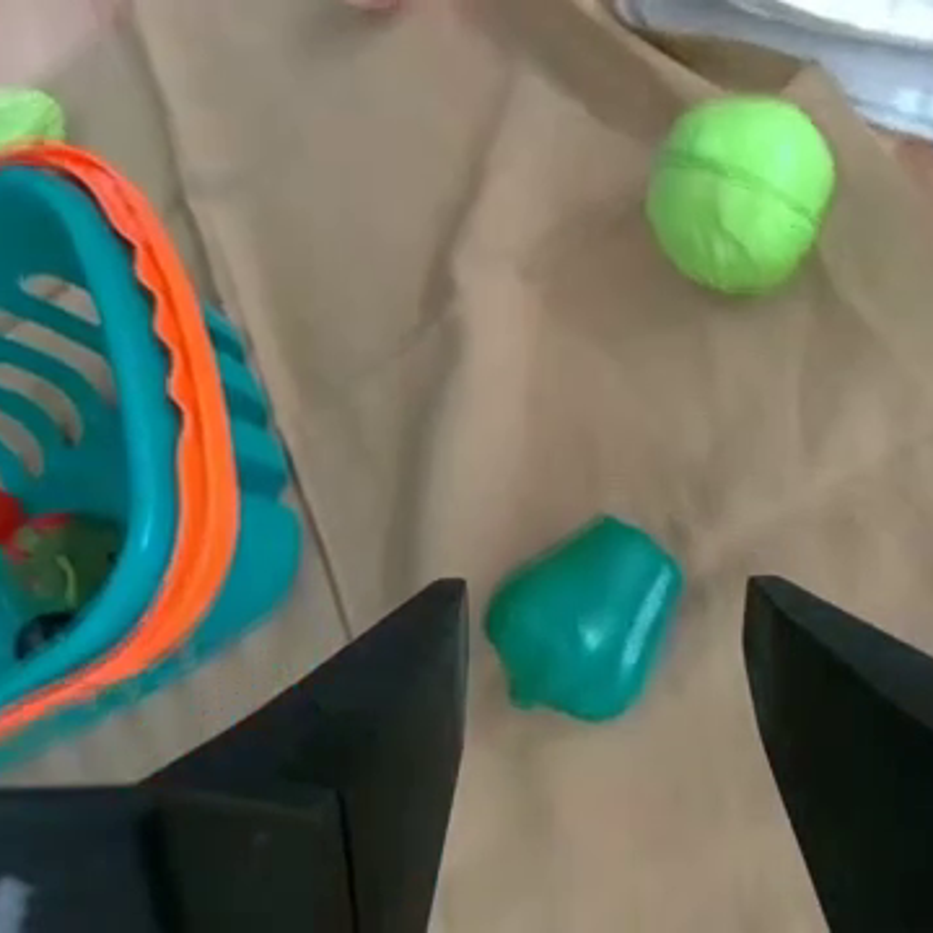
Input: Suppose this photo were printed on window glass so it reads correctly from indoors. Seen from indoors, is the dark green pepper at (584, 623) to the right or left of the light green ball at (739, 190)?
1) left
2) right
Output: 1
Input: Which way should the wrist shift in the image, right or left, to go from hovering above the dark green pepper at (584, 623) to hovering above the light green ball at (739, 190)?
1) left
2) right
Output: 2
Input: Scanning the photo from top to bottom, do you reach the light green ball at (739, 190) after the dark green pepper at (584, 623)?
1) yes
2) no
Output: 2
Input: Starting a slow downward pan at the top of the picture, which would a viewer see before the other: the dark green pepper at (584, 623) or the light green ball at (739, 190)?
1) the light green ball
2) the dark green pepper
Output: 1
